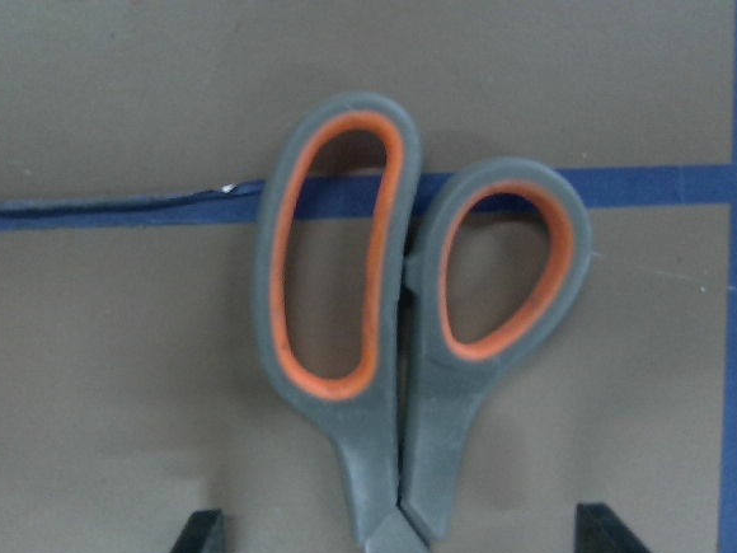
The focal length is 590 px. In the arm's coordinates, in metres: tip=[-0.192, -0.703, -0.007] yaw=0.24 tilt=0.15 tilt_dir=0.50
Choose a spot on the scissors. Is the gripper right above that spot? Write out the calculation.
Scissors: at (398, 469)
Where the gripper would land: (395, 519)
Offset right in the picture ≈ -0.001 m
Offset up in the picture ≈ 0.018 m
Picture right, in the arm's axes = (cos(yaw), sin(yaw)) = (cos(0.24), sin(0.24)) = (0.971, 0.238)
Picture up, in the arm's axes = (-sin(yaw), cos(yaw)) = (-0.238, 0.971)
Move = offset right × picture right + offset up × picture up = -0.001 × (0.971, 0.238) + 0.018 × (-0.238, 0.971) = (-0.005, 0.017) m
Goal = tip + move = (-0.192, -0.703) + (-0.005, 0.017) = (-0.197, -0.686) m
Length of the move = √((-0.005)² + 0.017²) = 0.018 m
Lined up (within 0.02 m)? 0.018 < 0.02, so yes
